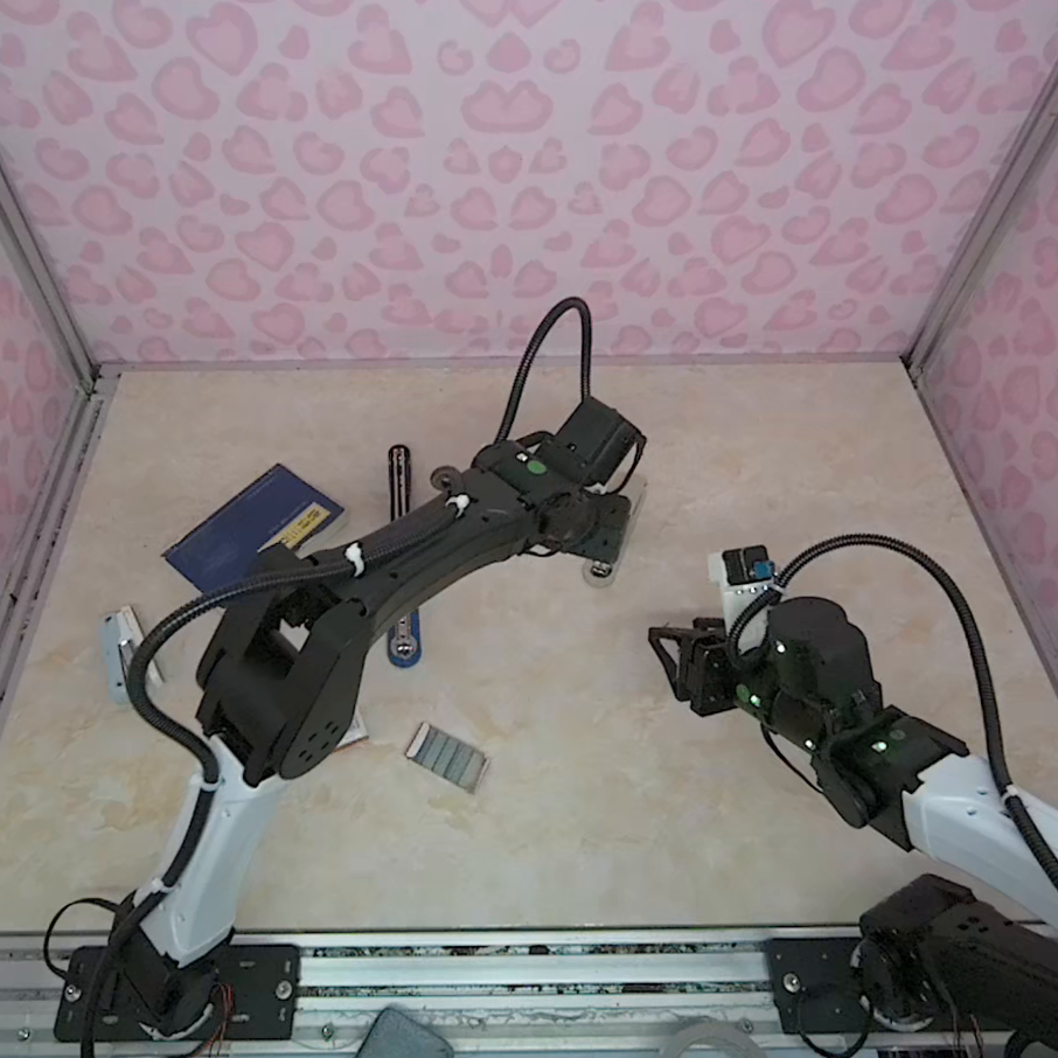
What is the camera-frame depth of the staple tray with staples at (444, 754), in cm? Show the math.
Physical size ≈ 8.3 cm
Opposite edges: (407, 735), (482, 774)
Size in the image = sqrt((482 - 407)^2 + (774 - 735)^2) = 85 px
Focal length ≈ 870 px
Distance = focal length * physical size / size in the image = 870 * 8.3 / 85 = 85.0 cm
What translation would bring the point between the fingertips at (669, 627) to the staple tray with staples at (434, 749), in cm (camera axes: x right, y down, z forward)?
-23.2, 12.8, 2.4
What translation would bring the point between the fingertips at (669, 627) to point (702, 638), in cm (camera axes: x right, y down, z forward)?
0.7, -1.0, -8.9
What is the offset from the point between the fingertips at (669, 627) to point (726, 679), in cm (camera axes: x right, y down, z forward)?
2.4, 2.1, -10.6
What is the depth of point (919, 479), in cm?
111.4
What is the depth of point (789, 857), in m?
0.827
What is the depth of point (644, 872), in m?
0.817
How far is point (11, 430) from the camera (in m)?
1.088
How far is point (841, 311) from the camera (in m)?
1.212
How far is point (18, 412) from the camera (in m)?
1.103
